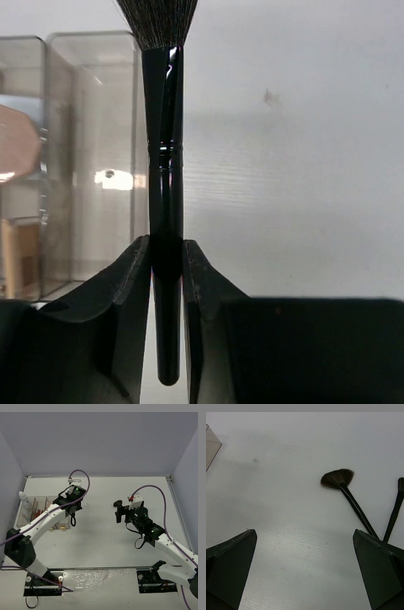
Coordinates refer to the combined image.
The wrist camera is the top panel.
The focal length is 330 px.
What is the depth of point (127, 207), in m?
0.325
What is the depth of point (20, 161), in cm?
26.8
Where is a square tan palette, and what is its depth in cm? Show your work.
Position in the image: (19, 257)
Edge pixels: (2, 258), (39, 257)
Size in the image = √((39 - 2)² + (258 - 257)²) = 37 px
True size ≈ 3.2 cm
Depth = focal length · true size / size in the image = 330 · 3.2 / 37 = 28.5 cm
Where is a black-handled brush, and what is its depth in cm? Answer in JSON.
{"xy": [163, 159], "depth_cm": 12.2}
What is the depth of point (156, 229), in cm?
13.1
